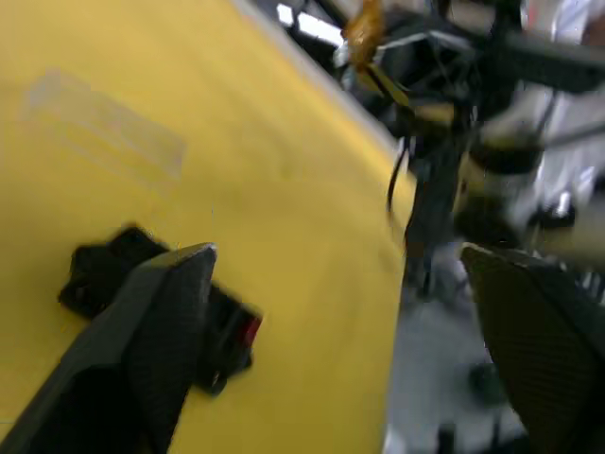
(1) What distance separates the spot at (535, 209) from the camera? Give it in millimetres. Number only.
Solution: 353
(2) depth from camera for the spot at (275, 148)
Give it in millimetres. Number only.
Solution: 414
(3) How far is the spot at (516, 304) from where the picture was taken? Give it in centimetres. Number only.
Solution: 7.5
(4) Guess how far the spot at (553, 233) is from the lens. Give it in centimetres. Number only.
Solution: 37.8
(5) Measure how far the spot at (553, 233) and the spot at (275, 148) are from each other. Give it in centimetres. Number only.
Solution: 30.4
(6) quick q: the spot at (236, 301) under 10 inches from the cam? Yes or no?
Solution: yes
